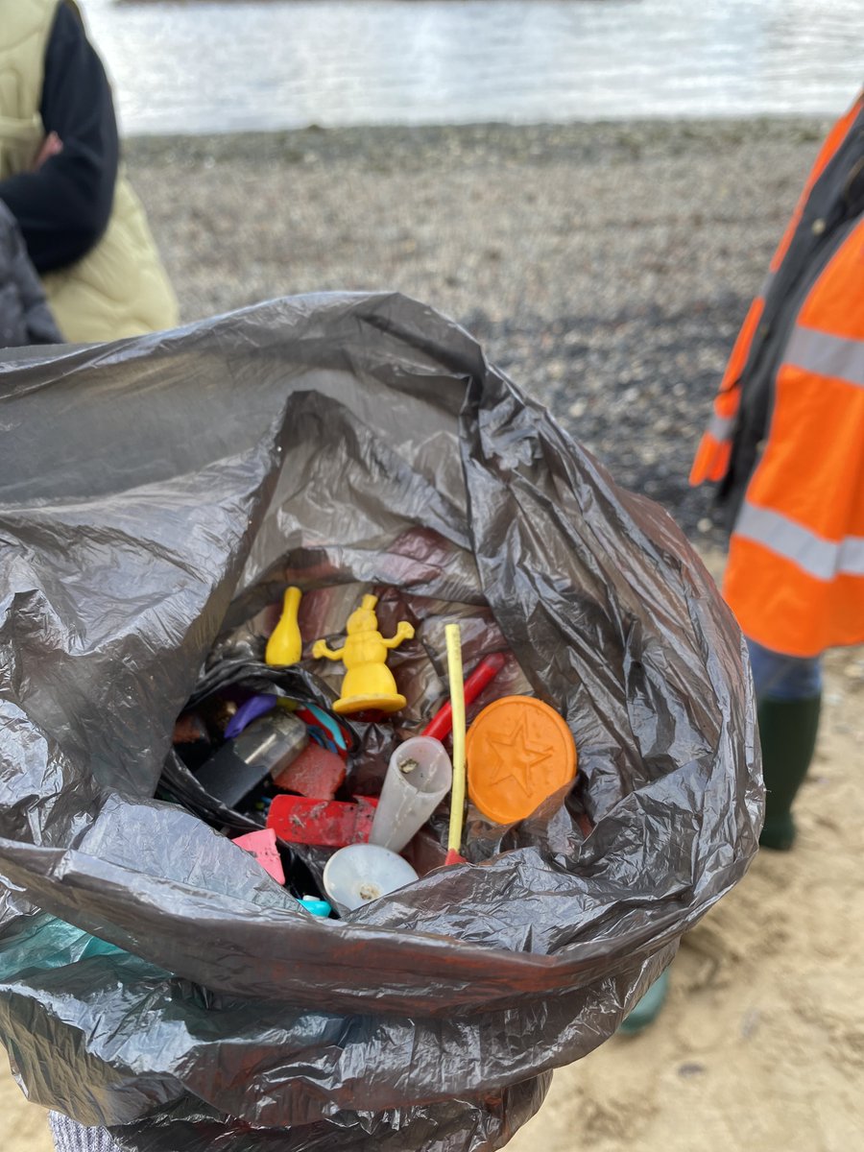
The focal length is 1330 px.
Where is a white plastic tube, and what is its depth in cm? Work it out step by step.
Location: (410, 790)
Edge pixels: (384, 847), (434, 738)
Size in the image = √((434 − 384)² + (847 − 738)²) = 120 px
Actual size ≈ 3.8 cm
Depth = focal length × actual size ÷ size in the image = 1330 × 3.8 ÷ 120 = 42.1 cm
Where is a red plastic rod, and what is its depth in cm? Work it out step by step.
Location: (471, 693)
Edge pixels: (428, 735), (502, 652)
Size in the image = √((502 − 428)² + (735 − 652)²) = 111 px
Actual size ≈ 3.8 cm
Depth = focal length × actual size ÷ size in the image = 1330 × 3.8 ÷ 111 = 45.5 cm
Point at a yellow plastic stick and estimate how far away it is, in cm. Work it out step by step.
Location: (456, 732)
Edge pixels: (456, 624), (456, 852)
Size in the image = 852 − 624 = 228 px
Actual size ≈ 7.4 cm
Depth = focal length × actual size ÷ size in the image = 1330 × 7.4 ÷ 228 = 43.2 cm
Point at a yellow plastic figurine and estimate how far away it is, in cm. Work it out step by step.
Location: (367, 661)
Edge pixels: (365, 595), (368, 708)
Size in the image = √((368 − 365)² + (708 − 595)²) = 113 px
Actual size ≈ 3.8 cm
Depth = focal length × actual size ÷ size in the image = 1330 × 3.8 ÷ 113 = 44.7 cm
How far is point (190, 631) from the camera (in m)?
0.421
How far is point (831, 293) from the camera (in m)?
0.501
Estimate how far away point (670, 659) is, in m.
0.406
